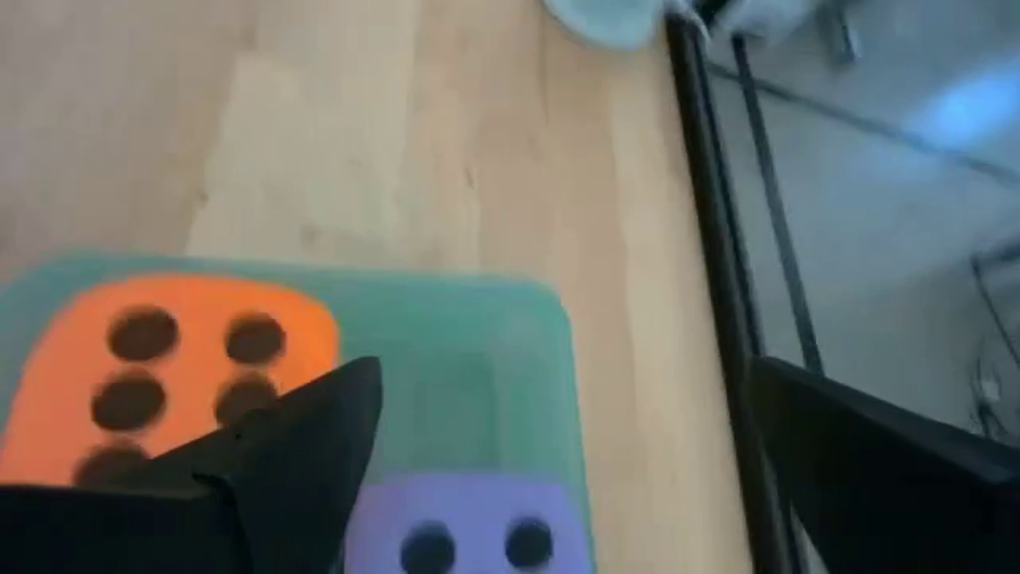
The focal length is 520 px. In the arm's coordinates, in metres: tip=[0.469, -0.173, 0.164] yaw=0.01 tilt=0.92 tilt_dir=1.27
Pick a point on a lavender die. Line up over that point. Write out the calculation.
Lavender die: pixel (462, 539)
Where the gripper would land: (418, 479)
Offset right in the picture ~ -0.002 m
Offset up in the picture ~ -0.027 m
Picture right, in the arm's axes = (cos(yaw), sin(yaw)) = (cos(0.01), sin(0.01)) = (1.000, 0.010)
Picture up, in the arm's axes = (-sin(yaw), cos(yaw)) = (-0.010, 1.000)
Move = offset right * picture right + offset up * picture up = -0.002 * (1.000, 0.010) + (-0.027) * (-0.010, 1.000) = (-0.002, -0.027) m
Target = tip + move = (0.469, -0.173) + (-0.002, -0.027) = (0.467, -0.200) m
Length of the move = sqrt((-0.002)**2 + (-0.027)**2) = 0.027 m
Already lined up (within 0.02 m)? 0.027 >= 0.02, so no
